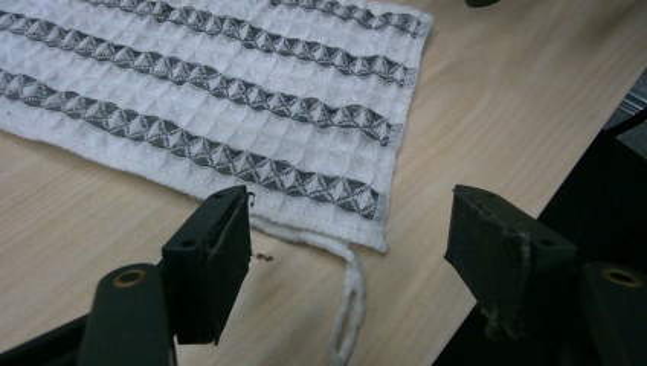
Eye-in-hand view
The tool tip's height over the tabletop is 15 mm.
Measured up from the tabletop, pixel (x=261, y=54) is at 0 mm.
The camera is 120 mm above the tabletop.
